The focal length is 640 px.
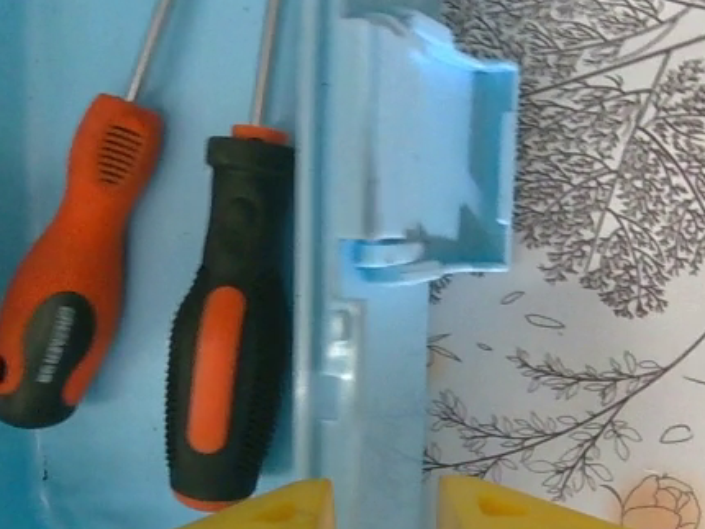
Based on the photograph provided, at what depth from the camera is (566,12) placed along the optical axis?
14.8cm

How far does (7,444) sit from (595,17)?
0.665ft

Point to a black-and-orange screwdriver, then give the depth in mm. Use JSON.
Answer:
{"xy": [230, 331], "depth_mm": 156}

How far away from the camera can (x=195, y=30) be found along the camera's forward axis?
0.186 m

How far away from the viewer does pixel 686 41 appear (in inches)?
5.42

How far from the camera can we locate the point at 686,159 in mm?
139

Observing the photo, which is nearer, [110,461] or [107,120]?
[107,120]

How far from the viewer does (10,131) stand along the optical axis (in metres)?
0.196

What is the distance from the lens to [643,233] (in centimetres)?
14.4

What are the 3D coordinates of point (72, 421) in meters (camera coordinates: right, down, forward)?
(-0.088, 0.050, 0.205)

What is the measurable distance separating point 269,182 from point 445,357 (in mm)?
63

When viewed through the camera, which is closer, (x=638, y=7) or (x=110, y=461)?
(x=638, y=7)

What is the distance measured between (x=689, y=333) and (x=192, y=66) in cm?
15.0

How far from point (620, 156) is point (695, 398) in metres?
0.058

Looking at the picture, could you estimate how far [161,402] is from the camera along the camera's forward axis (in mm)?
195

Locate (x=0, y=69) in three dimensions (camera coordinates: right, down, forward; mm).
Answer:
(-105, -58, 194)

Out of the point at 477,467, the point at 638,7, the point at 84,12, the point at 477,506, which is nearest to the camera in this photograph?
the point at 477,506

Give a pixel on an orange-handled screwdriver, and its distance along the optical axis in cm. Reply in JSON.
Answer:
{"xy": [63, 300], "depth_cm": 17.5}

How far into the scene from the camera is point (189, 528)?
7.6 cm
